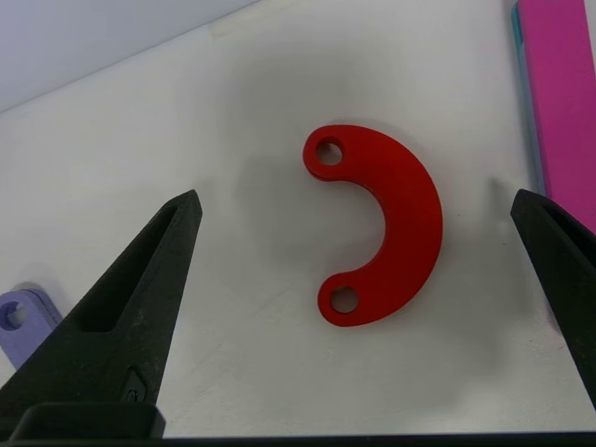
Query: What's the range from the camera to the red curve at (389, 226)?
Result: Its depth is about 13.3 centimeters.
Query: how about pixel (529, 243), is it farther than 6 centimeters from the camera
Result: Yes
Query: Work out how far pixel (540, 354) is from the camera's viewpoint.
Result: 12.8 centimeters, roughly.
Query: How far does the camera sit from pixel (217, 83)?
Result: Pixel (217, 83) sits about 15.2 centimeters away.
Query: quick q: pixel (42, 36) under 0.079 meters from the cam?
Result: No
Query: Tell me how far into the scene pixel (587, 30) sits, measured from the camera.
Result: That's 12.4 centimeters.
